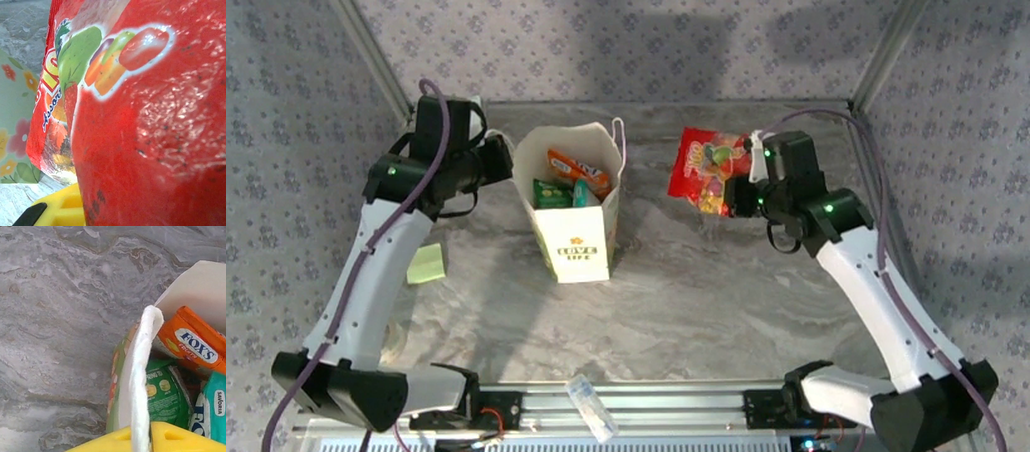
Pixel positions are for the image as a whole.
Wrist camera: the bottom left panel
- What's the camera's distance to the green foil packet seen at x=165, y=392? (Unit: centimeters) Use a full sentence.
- The green foil packet seen at x=165, y=392 is at a depth of 26.6 cm.
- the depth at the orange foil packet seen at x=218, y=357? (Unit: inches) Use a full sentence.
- The range from the camera to the orange foil packet seen at x=218, y=357 is 9.1 in.
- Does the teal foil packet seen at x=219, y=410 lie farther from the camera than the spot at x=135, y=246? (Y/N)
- N.
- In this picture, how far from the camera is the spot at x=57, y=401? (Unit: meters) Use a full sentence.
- The spot at x=57, y=401 has a depth from the camera of 0.378 m.
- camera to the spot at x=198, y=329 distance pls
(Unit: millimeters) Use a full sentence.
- From the viewpoint of this photo, the spot at x=198, y=329 is 225 mm away.
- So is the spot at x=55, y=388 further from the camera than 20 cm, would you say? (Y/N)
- Y.
